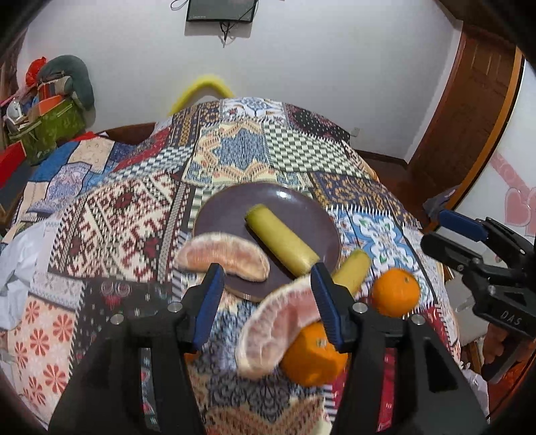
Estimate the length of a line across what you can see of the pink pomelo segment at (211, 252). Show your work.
True size ≈ 9.7 cm
Endpoints: (180, 248), (268, 262)
Apparent size = sqrt((268 - 180)^2 + (262 - 248)^2) = 89 px
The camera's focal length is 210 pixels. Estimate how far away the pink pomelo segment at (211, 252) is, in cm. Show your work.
Distance from the camera = focal length * true size / apparent size = 210 * 9.7 / 89 = 22.9 cm
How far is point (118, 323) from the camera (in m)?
0.055
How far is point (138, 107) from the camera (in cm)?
108.7
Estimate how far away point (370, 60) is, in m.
1.101
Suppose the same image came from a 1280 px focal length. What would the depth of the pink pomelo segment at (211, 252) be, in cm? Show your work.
Distance from the camera = focal length * true size / apparent size = 1280 * 9.7 / 89 = 139.5 cm
